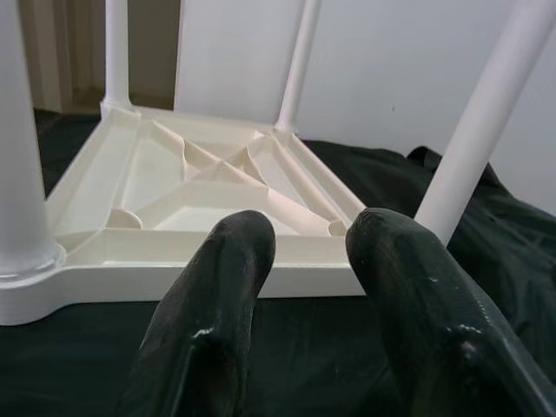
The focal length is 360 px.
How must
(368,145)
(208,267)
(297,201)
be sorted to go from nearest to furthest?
(208,267) < (297,201) < (368,145)

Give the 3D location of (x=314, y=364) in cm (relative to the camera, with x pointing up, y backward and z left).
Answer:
(-11.0, -24.4, -2.2)

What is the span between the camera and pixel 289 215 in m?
0.41

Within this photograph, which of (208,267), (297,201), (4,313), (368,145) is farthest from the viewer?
(368,145)

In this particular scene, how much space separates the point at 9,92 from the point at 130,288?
141 mm

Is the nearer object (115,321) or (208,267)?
(208,267)

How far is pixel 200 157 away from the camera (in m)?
0.49

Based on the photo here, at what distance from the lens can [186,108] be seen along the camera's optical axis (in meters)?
0.70

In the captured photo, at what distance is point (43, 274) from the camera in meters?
0.21

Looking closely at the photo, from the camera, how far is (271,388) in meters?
0.22

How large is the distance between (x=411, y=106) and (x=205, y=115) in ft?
1.53

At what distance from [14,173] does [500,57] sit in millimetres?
328

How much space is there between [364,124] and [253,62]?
28.6cm

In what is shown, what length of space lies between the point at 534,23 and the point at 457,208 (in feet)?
0.47

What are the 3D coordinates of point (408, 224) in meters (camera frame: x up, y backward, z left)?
(-0.004, -0.083, -0.030)

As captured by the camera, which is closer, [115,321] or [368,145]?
[115,321]

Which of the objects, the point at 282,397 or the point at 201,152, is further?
the point at 201,152

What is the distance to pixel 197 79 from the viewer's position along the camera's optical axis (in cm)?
68.4

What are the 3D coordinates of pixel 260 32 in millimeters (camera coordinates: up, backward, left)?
(330, -663, 42)

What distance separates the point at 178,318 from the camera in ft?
0.20

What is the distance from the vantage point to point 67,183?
33.6 centimetres

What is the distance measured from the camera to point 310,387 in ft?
0.75

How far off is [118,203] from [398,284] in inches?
12.94
